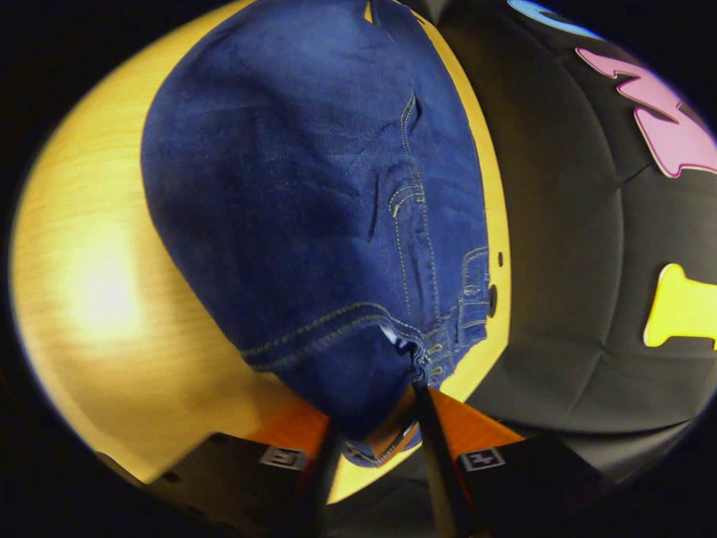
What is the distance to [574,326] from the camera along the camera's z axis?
34.4 cm

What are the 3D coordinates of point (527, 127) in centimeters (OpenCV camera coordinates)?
(32.3, -32.6, 33.1)

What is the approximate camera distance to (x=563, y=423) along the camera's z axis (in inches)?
13.52

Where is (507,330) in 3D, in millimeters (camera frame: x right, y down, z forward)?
(338, 157, 478)

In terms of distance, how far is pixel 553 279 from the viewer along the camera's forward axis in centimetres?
37.6

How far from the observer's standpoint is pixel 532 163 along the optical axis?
354mm

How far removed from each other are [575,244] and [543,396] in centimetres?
42.1

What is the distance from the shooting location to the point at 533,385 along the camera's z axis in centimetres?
43.1

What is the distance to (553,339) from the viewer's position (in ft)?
1.270

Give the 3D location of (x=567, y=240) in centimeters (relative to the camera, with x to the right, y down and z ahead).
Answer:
(37.9, -6.6, 33.7)

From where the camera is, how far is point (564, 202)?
325 millimetres

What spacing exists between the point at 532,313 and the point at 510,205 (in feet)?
0.858

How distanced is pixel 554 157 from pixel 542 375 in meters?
0.534

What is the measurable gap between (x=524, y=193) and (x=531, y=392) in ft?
1.745

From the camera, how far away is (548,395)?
0.394 metres

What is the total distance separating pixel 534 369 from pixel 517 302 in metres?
0.195

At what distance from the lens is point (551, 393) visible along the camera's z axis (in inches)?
15.25

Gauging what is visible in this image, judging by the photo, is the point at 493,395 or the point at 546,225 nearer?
the point at 546,225
